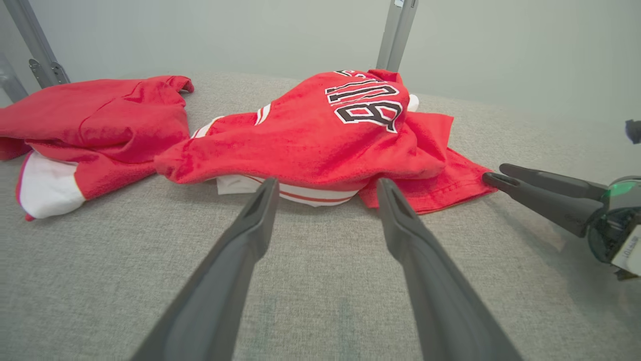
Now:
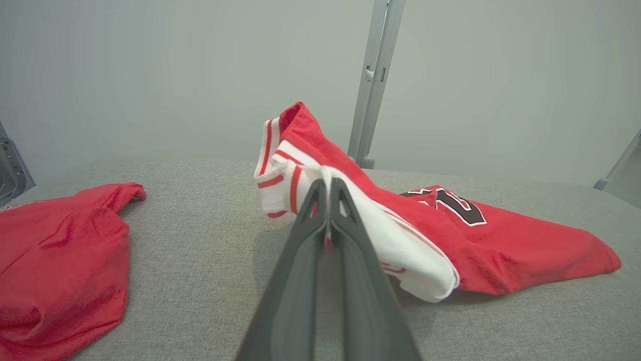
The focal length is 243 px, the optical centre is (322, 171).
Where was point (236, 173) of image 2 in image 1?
[268, 80]
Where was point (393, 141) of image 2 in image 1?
[420, 74]
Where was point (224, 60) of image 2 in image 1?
out of view
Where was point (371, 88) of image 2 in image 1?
[401, 13]
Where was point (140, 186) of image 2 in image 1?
[189, 79]
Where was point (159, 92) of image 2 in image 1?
[192, 15]
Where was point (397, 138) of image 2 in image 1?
[424, 71]
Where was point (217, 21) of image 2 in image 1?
out of view
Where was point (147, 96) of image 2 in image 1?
[180, 20]
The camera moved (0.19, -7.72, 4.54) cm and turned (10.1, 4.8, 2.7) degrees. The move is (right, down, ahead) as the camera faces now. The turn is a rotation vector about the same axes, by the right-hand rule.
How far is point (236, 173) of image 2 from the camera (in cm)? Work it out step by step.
In image 1: (268, 80)
Lens distortion: small
Corrected for the turn = (268, 80) rotated by (-10.1, -4.8, -2.7) degrees = (246, 128)
Disparity in y = 128 - 173 = -45 px
Pixels from centre = 128 - 171 = -43 px
Depth = (focal length × move down - pixels from centre × move ahead) / disparity = (243 × (-7.72) - (-43) × 4.54) / (-45) = (-1875.96 - (-195.22)) / (-45) = -1680.74 / (-45) = 37.3 cm
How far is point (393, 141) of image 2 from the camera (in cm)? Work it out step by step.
In image 1: (420, 74)
Lens distortion: small
Corrected for the turn = (420, 74) rotated by (-10.1, -4.8, -2.7) degrees = (389, 119)
Disparity in y = 119 - 141 = -22 px
Pixels from centre = 119 - 171 = -52 px
Depth = (focal length × move down - pixels from centre × move ahead) / disparity = (243 × (-7.72) - (-52) × 4.54) / (-22) = (-1875.96 - (-236.08)) / (-22) = -1639.88 / (-22) = 74.5 cm
